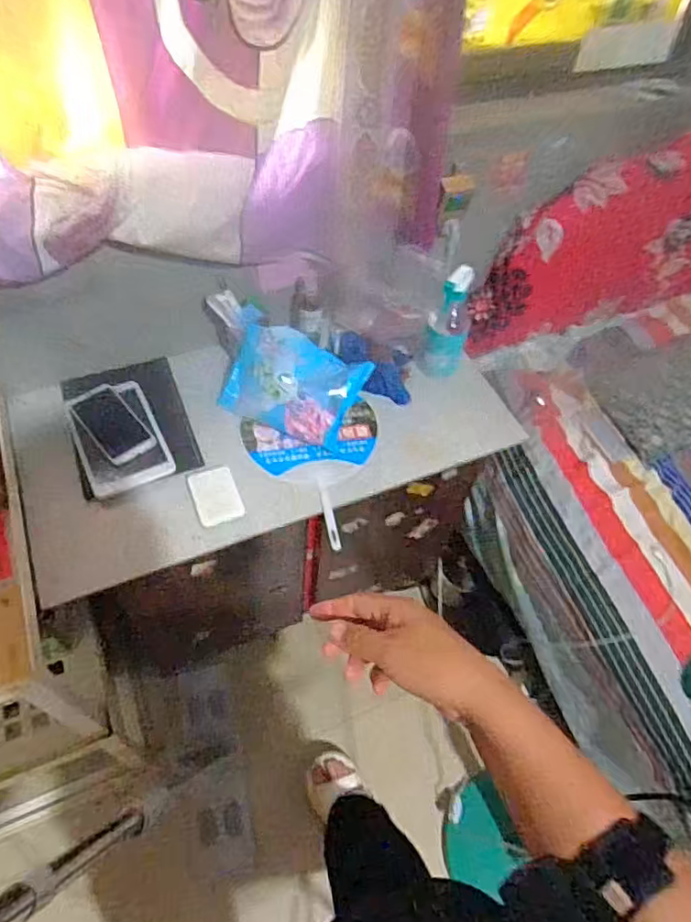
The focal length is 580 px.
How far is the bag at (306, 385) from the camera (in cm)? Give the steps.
Opposite edges: (235, 351), (358, 399)
True size ~ 21.8 cm
Size in the image = sqrt((358 - 235)**2 + (399 - 351)**2) = 132 px
Distance from the camera = focal length * true size / size in the image = 580 * 21.8 / 132 = 95.8 cm
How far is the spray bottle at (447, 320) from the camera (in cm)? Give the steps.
Opposite edges: (463, 264), (438, 377)
True size ~ 19.6 cm
Size in the image = sqrt((463 - 438)**2 + (377 - 264)**2) = 116 px
Distance from the camera = focal length * true size / size in the image = 580 * 19.6 / 116 = 98.0 cm
